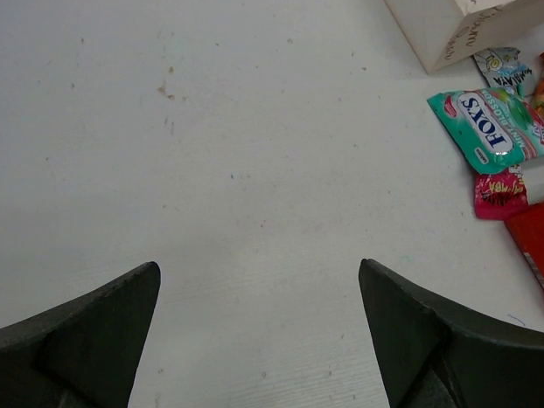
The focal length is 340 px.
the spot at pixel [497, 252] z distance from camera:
0.410m
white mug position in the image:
not found
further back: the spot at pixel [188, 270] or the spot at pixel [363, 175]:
the spot at pixel [363, 175]
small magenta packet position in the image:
[500, 190]
